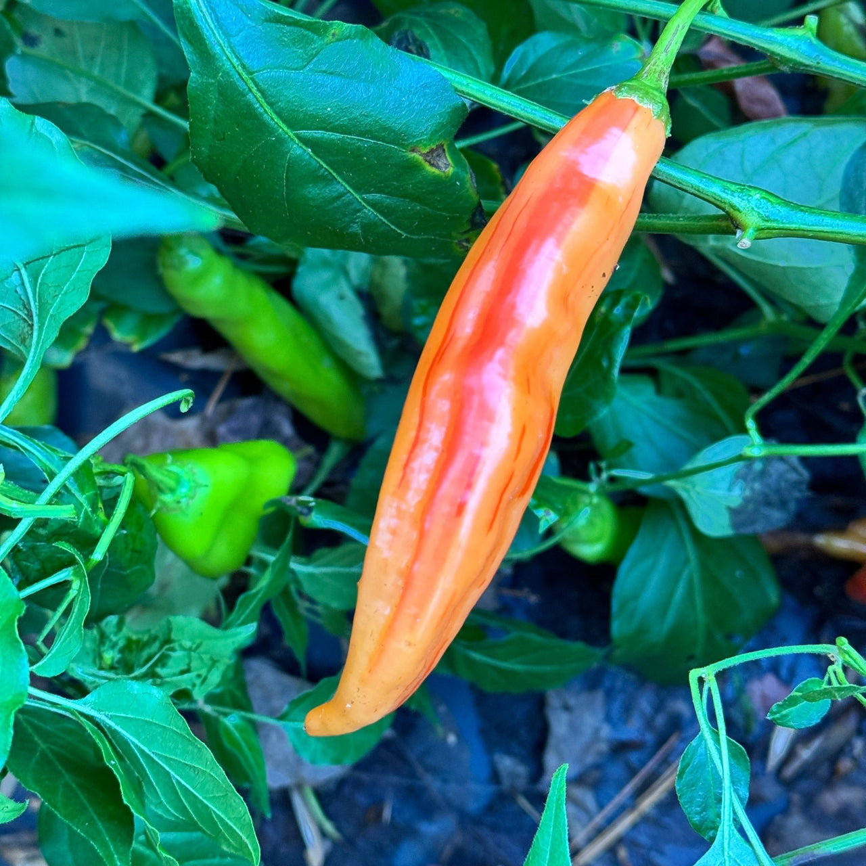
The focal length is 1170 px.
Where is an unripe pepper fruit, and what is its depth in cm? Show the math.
Pixel: (264, 333)
Opposite edges: (164, 238), (362, 427)
Span in pixels = √((362 - 164)² + (427 - 238)²) = 274 px
Physical span ≈ 7.9 cm
Depth = focal length × physical span / span in pixels = 1170 × 7.9 / 274 = 33.7 cm
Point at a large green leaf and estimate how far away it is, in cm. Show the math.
Pixel: (687, 596)
Opposite edges: (618, 658), (756, 538)
Span in pixels = √((756 - 618)² + (658 - 538)²) = 183 px
Physical span ≈ 5.3 cm
Depth = focal length × physical span / span in pixels = 1170 × 5.3 / 183 = 33.9 cm
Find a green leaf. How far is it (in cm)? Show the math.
Pixel: (608, 339)
Opposite edges: (566, 435), (646, 246)
Span in pixels = √((646 - 566)² + (435 - 246)²) = 205 px
Physical span ≈ 4.9 cm
Depth = focal length × physical span / span in pixels = 1170 × 4.9 / 205 = 28.0 cm
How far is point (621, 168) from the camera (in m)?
0.22
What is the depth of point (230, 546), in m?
0.31
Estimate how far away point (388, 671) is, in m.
0.23
